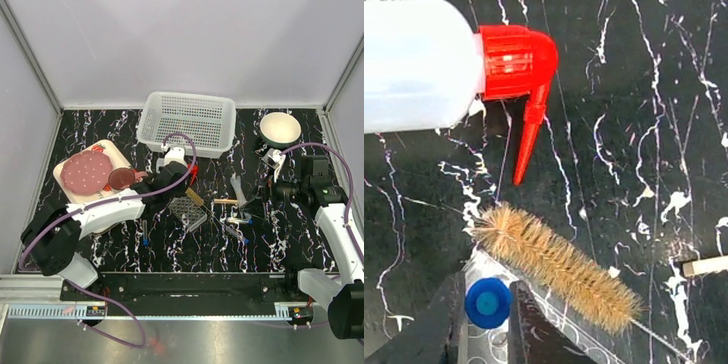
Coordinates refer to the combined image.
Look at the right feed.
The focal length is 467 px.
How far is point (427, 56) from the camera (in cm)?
20.4
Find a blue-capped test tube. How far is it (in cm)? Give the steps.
Position in the image: (487, 301)
Edges: (488, 277), (488, 330)
Size in the image = 330 - 277 = 53 px
Physical size ~ 1.4 cm
Depth = focal length * physical size / size in the image = 467 * 1.4 / 53 = 12.3 cm
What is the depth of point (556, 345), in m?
0.092
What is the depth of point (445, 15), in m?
0.205
